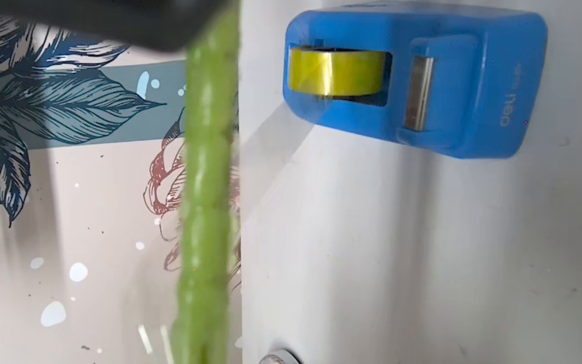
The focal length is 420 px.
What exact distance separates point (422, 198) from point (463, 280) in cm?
4.1

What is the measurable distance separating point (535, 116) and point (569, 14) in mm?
34

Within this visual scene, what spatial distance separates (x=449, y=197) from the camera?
220 mm

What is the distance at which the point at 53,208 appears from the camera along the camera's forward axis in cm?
45.5

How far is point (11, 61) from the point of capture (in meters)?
0.401

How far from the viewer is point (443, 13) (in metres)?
0.179

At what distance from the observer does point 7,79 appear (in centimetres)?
40.2

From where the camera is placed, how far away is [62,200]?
0.458 m

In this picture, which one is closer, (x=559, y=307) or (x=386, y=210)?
(x=559, y=307)

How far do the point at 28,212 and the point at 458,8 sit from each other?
1.528ft

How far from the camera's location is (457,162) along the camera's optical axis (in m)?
0.213

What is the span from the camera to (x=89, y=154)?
0.459 m

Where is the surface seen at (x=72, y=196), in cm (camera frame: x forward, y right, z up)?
(46.1, -26.5, -1.7)

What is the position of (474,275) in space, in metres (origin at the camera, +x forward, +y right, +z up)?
(0.213, 0.079, -0.039)

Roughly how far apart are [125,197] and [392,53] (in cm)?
39.3

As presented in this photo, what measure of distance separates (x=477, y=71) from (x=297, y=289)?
258mm

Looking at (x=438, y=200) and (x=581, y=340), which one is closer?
(x=581, y=340)

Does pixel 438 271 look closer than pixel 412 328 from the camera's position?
Yes

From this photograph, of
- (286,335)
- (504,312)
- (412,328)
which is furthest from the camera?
(286,335)

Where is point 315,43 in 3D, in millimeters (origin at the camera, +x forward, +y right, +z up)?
(218, 10, 66)

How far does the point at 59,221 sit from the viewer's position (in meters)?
0.461

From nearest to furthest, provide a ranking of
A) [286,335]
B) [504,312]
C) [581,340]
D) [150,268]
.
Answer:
[581,340] < [504,312] < [286,335] < [150,268]

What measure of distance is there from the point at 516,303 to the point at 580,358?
26mm
